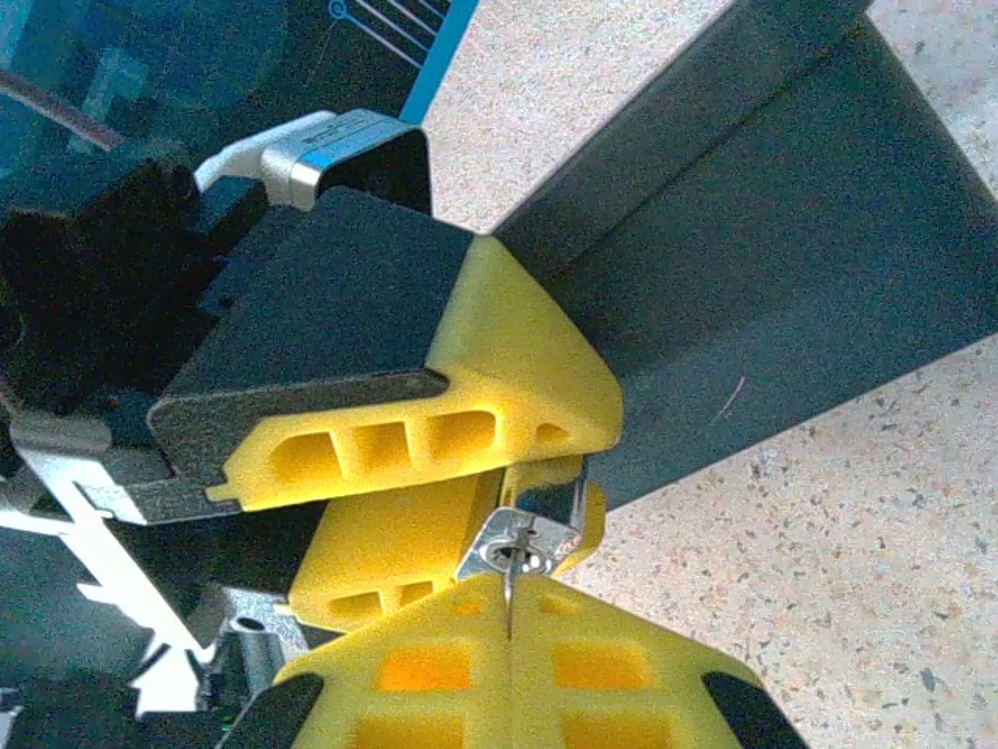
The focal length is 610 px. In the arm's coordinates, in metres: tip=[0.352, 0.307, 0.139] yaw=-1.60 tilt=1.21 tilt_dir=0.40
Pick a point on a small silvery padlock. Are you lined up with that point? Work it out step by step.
Small silvery padlock: pixel (524, 545)
Spot straight below the gripper: (856, 669)
Gap right in the picture ≈ 0.000 m
Gap up in the picture ≈ 0.011 m
Picture right, in the arm's axes = (cos(yaw), sin(yaw)) = (cos(-1.60), sin(-1.60)) = (-0.029, -1.000)
Picture up, in the arm's axes = (-sin(yaw), cos(yaw)) = (1.000, -0.029)
Move = gap right · picture right + gap up · picture up = 0.000 · (-0.029, -1.000) + 0.011 · (1.000, -0.029) = (0.011, 0.000) m
Goal = tip + move = (0.352, 0.307) + (0.011, 0.000) = (0.363, 0.307) m
Distance to move = √(0.011² + 0.000²) = 0.011 m
Lined up (within 0.02 m)? 0.011 < 0.02, so yes
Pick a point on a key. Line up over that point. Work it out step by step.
Key: pixel (510, 601)
Spot straight below the gripper: (856, 669)
Gap right in the picture ≈ 0.010 m (measured parallel to the ground, though from here the point appears left of the landing spot)
Gap up in the picture ≈ -0.002 m
Picture right, in the arm's axes = (cos(yaw), sin(yaw)) = (cos(-1.60), sin(-1.60)) = (-0.029, -1.000)
Picture up, in the arm's axes = (-sin(yaw), cos(yaw)) = (1.000, -0.029)
Move = gap right · picture right + gap up · picture up = 0.010 · (-0.029, -1.000) + (-0.002) · (1.000, -0.029) = (-0.002, -0.010) m
Goal = tip + move = (0.352, 0.307) + (-0.002, -0.010) = (0.350, 0.297) m
Distance to move = √((-0.002)² + (-0.010)²) = 0.010 m
Lined up already (within 0.02 m)? 0.010 < 0.02, so yes
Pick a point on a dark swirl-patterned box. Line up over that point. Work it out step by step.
Dark swirl-patterned box: pixel (782, 234)
Spot straight below the gripper: (856, 669)
Gap right in the picture ≈ 0.047 m (measured parallel to the ground, though from here the point appears left of the landing spot)
Gap up in the picture ≈ 0.058 m
Picture right, in the arm's axes = (cos(yaw), sin(yaw)) = (cos(-1.60), sin(-1.60)) = (-0.029, -1.000)
Picture up, in the arm's axes = (-sin(yaw), cos(yaw)) = (1.000, -0.029)
Move = gap right · picture right + gap up · picture up = 0.047 · (-0.029, -1.000) + 0.058 · (1.000, -0.029) = (0.057, -0.049) m
Goal = tip + move = (0.352, 0.307) + (0.057, -0.049) = (0.409, 0.258) m
Distance to move = √(0.057² + (-0.049)²) = 0.075 m
Lined up already (within 0.02 m)? 0.075 ≥ 0.02, so no
